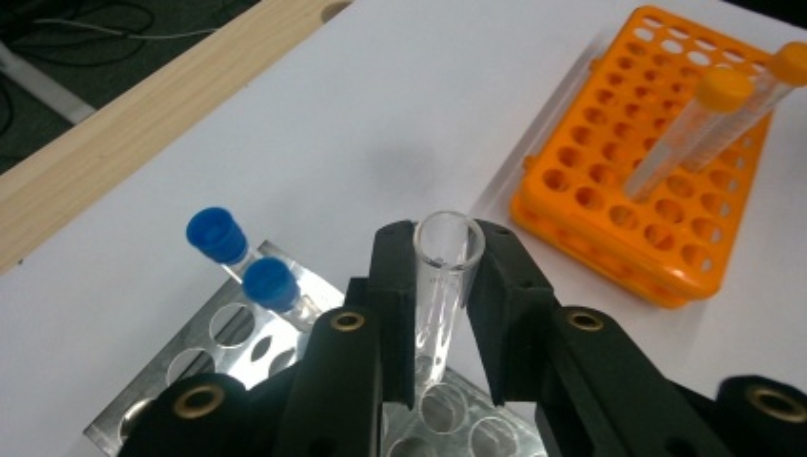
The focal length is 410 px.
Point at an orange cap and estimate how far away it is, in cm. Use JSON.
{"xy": [724, 90], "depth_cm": 18.3}
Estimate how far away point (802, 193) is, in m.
0.322
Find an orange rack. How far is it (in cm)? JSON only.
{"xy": [657, 242], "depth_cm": 24.7}
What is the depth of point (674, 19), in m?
0.342
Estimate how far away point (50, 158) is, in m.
0.327
